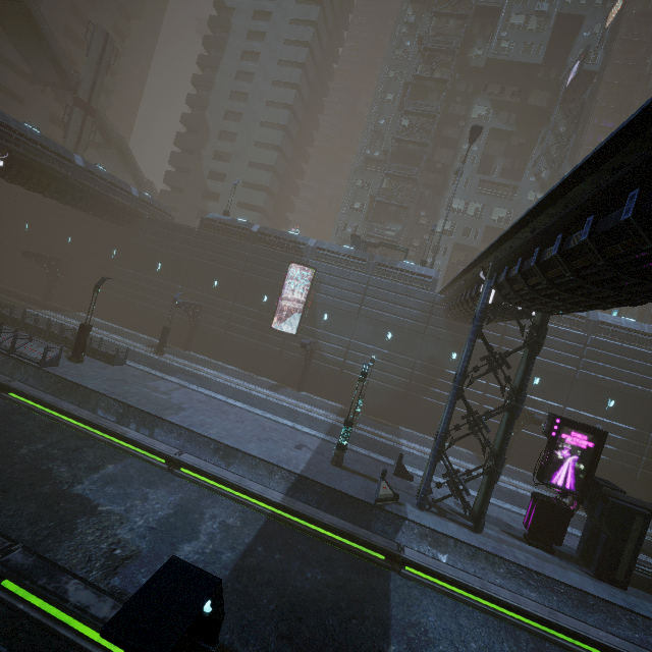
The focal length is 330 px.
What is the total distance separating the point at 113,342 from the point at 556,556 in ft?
106

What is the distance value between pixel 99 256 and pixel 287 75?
3575 cm

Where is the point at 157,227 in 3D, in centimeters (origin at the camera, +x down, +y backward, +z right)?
(-1022, -3388, -1752)

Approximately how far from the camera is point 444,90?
39906 mm

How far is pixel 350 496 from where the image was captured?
48.0 feet

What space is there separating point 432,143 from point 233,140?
28491 mm

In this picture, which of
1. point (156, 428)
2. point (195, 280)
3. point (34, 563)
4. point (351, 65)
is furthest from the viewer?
point (351, 65)

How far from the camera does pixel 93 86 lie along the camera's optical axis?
36.0 m

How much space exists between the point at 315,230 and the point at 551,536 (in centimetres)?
7311

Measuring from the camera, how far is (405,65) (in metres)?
43.3

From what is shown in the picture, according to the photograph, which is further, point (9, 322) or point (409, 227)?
point (409, 227)

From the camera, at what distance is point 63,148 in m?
25.5

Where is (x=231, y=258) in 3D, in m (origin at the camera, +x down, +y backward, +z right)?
(-6.68, -32.16, -9.30)

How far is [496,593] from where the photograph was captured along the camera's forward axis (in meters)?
11.7

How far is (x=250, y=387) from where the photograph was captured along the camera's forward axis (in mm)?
26391

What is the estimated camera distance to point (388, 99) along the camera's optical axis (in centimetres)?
4378

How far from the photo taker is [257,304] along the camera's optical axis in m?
31.5

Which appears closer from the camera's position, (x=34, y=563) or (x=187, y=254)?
(x=34, y=563)

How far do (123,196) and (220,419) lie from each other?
2546 cm

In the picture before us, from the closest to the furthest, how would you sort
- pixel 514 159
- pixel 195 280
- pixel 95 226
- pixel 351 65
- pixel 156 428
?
pixel 156 428 < pixel 195 280 < pixel 95 226 < pixel 514 159 < pixel 351 65

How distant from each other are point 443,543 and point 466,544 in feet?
3.05

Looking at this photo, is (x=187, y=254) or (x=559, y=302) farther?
(x=187, y=254)

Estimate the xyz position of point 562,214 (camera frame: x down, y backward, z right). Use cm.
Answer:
(-289, -845, 614)
